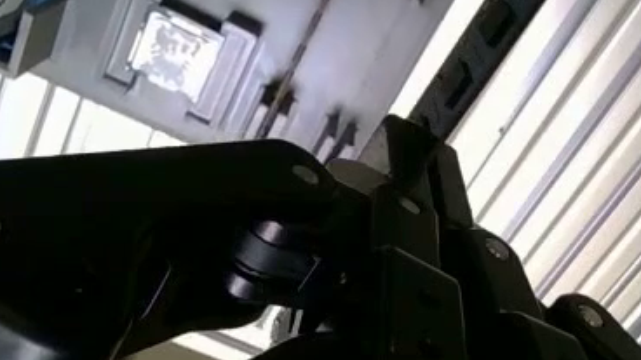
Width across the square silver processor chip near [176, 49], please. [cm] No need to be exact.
Around 4 cm, I'd say.
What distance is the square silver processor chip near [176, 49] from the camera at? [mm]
322 mm from the camera.
